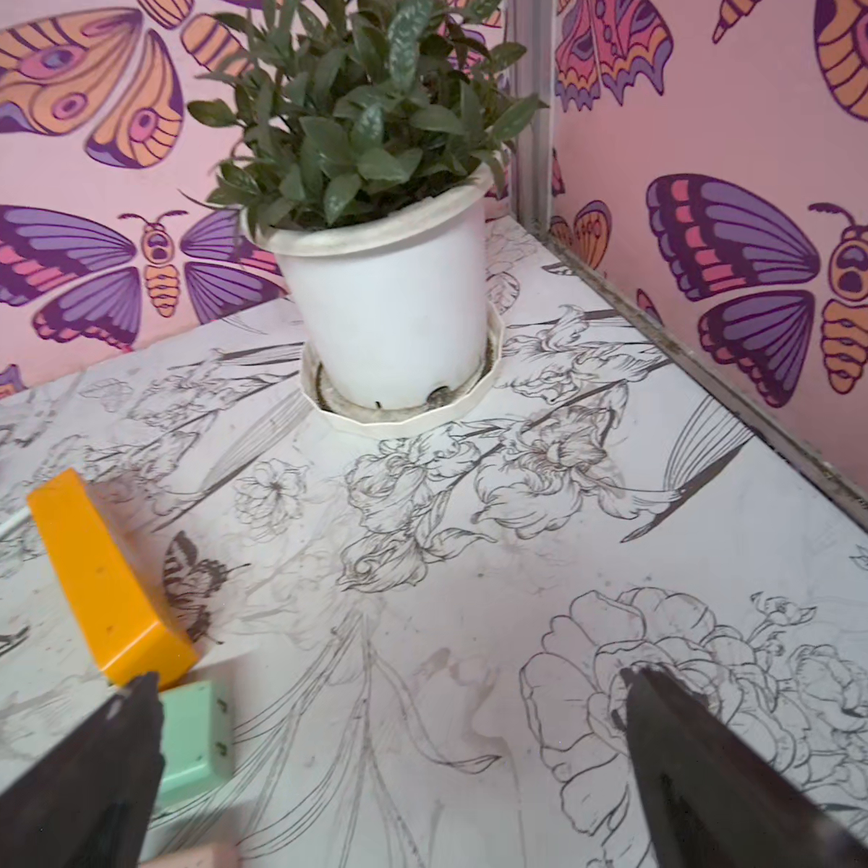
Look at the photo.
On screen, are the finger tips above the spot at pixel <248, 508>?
No.

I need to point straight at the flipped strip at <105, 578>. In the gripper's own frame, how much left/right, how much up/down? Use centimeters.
Left by 15.6 centimeters and down by 9.6 centimeters.

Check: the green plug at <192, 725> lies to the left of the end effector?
Yes.

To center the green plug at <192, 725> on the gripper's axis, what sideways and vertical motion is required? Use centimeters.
Left by 9.4 centimeters and down by 12.5 centimeters.

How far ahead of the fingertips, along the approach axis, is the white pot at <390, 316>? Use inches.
9.5 inches.

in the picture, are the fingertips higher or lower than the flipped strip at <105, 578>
Lower.

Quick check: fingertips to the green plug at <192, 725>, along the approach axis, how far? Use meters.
0.079 meters.

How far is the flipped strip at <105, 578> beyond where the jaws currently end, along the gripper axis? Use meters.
0.135 meters.

